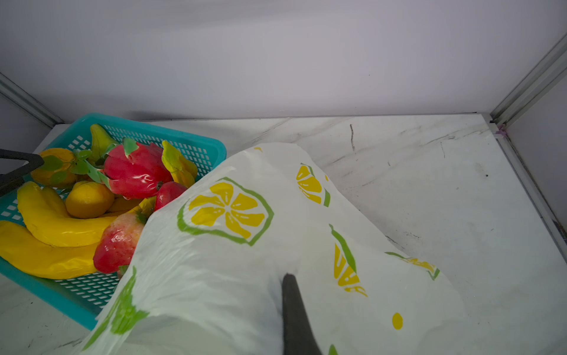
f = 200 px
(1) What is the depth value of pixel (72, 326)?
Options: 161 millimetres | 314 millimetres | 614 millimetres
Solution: 314 millimetres
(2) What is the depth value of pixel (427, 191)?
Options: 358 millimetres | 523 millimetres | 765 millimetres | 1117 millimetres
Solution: 358 millimetres
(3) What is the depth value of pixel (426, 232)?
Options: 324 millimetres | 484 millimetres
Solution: 324 millimetres
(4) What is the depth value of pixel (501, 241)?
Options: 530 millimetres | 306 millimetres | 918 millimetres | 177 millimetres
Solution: 306 millimetres
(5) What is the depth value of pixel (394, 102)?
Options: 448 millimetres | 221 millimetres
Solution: 448 millimetres
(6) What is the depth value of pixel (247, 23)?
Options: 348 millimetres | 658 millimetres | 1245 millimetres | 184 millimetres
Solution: 348 millimetres
